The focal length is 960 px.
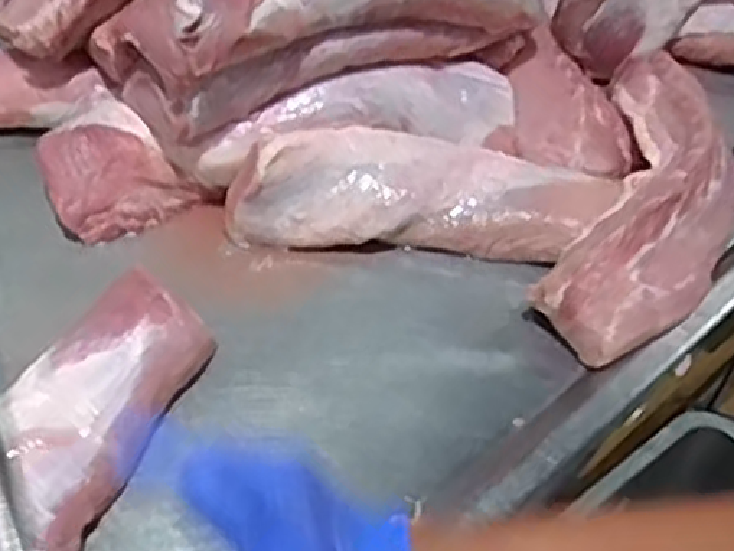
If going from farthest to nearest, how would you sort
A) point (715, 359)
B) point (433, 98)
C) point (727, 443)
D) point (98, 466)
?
1. point (715, 359)
2. point (433, 98)
3. point (727, 443)
4. point (98, 466)

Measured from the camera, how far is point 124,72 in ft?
3.029

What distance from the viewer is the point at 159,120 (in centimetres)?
90.0

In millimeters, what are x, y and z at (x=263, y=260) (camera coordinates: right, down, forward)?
(-97, -14, 902)

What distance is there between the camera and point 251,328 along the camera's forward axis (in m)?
0.844

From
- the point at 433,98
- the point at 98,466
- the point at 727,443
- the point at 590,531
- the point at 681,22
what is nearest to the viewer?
the point at 590,531

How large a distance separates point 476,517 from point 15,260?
0.470 meters

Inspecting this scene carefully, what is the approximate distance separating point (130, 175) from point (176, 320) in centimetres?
18.2

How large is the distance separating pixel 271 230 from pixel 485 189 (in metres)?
0.205

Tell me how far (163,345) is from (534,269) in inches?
13.88

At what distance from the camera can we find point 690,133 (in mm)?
898

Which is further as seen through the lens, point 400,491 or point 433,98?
point 433,98

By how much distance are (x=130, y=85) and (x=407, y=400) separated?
390 millimetres

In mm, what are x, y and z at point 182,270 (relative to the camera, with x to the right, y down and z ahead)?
(-167, -4, 868)

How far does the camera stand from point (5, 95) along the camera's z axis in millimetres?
963

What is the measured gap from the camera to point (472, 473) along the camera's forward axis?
0.755m

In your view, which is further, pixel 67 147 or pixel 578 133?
pixel 578 133

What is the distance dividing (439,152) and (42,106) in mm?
394

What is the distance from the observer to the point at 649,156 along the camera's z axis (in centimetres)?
92.3

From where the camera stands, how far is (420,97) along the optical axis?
0.944m

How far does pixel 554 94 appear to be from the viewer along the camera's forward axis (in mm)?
1026

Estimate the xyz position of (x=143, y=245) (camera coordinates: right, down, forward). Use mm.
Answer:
(-208, -27, 893)

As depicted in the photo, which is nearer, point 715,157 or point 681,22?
point 715,157
